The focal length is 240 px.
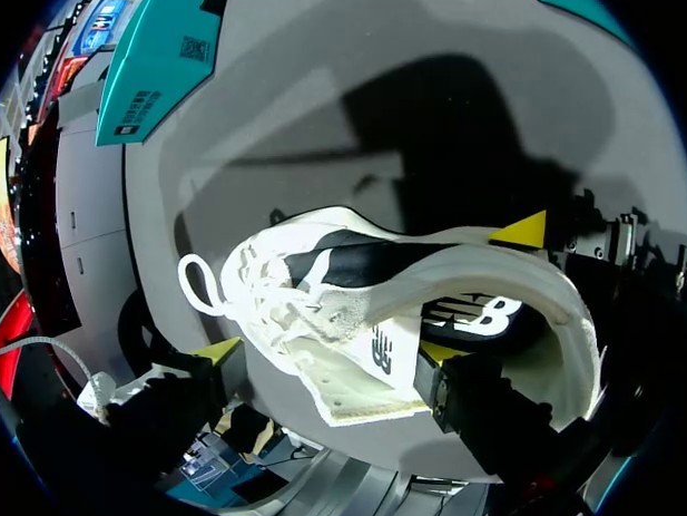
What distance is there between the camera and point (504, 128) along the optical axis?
116 millimetres

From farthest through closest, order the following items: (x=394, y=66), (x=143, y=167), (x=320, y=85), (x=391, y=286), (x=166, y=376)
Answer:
(x=143, y=167) > (x=320, y=85) > (x=394, y=66) > (x=391, y=286) > (x=166, y=376)

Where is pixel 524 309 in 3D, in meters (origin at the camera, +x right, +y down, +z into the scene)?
(0.105, 0.029, 0.104)

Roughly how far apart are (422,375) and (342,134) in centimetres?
17.6

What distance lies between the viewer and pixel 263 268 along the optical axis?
0.536 feet

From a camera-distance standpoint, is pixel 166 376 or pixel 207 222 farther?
pixel 207 222

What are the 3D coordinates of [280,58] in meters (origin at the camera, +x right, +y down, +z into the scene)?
(-0.064, -0.207, 0.172)

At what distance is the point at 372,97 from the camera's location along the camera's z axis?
0.500 feet

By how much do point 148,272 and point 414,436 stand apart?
750mm

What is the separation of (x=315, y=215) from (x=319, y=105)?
99 mm

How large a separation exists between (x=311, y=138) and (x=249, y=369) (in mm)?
357

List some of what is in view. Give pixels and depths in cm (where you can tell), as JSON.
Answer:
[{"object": "white tongue", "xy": [398, 353], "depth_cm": 9.0}, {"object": "laces", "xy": [251, 286]}]

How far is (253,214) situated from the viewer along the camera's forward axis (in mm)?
241

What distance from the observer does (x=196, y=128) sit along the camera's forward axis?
25.6cm

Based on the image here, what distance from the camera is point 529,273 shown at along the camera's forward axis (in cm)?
7.6

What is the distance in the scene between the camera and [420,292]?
8.2cm

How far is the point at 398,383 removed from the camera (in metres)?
0.093

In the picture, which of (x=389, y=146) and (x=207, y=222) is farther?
(x=207, y=222)
